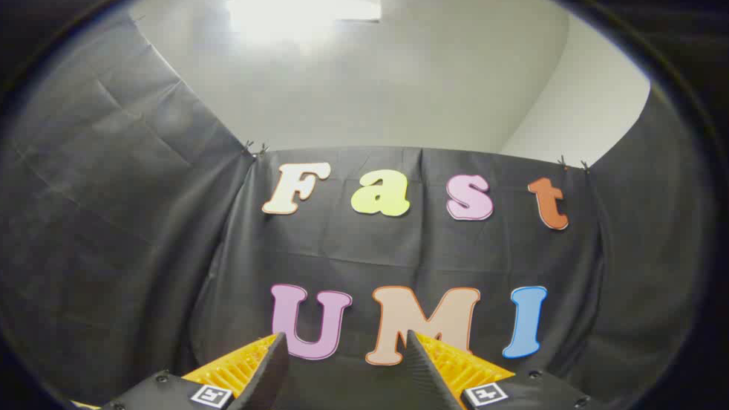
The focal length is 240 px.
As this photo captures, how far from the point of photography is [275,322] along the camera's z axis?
703mm

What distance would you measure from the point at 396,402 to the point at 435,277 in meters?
0.507

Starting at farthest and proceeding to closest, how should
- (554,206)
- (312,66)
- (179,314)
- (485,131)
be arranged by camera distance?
(485,131) > (312,66) > (554,206) > (179,314)

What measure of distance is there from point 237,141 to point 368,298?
1114 mm

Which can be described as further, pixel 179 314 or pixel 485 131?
pixel 485 131

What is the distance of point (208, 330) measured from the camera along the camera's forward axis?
0.671 m

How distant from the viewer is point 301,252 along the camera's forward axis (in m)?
0.847

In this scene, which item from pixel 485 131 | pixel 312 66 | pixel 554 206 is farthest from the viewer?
pixel 485 131

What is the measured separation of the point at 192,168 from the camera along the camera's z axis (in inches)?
32.87

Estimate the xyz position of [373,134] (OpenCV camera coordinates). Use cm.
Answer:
(10.7, -90.6, 259.7)

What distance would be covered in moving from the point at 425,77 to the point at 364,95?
0.621 m

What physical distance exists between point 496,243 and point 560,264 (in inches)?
12.11

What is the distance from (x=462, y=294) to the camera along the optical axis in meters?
0.685

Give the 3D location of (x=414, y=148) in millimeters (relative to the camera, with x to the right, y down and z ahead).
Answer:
(247, -323, 1163)

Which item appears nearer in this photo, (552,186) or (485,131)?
(552,186)

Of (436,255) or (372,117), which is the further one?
(372,117)

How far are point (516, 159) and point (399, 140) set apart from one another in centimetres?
176.7

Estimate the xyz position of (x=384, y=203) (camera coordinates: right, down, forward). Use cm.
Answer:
(7.9, -0.6, 94.5)

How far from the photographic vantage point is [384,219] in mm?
897

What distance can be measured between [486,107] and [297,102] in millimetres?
1896

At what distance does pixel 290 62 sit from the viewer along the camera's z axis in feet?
5.820

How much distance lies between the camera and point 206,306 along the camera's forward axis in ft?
2.387

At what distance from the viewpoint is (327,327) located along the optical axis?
0.681 metres
